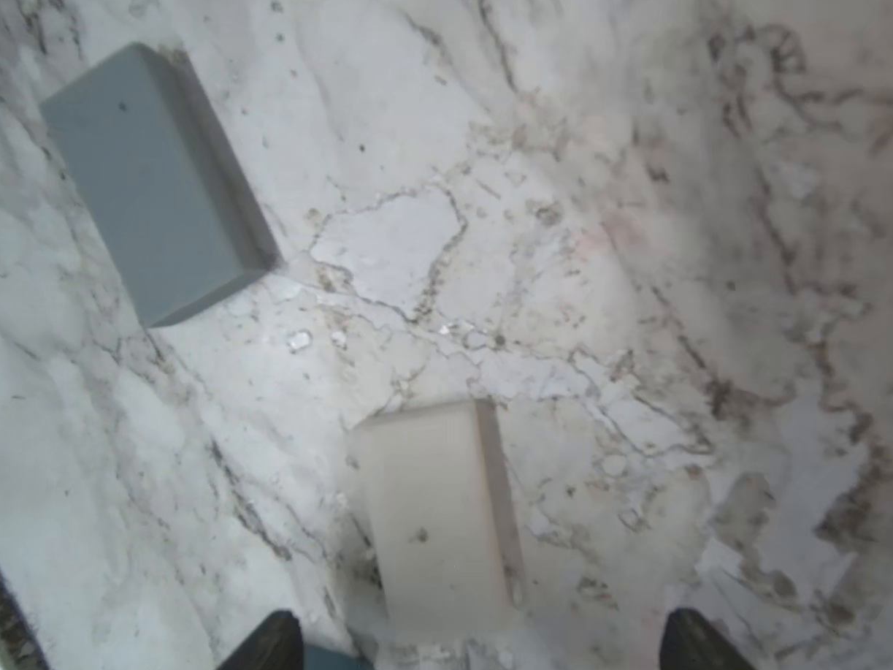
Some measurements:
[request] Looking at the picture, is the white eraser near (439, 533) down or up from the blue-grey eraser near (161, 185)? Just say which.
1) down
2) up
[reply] 1
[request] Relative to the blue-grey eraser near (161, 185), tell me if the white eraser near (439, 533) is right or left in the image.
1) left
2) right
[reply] 2
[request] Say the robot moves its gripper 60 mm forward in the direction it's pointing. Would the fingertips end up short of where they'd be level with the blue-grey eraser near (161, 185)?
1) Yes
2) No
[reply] 2
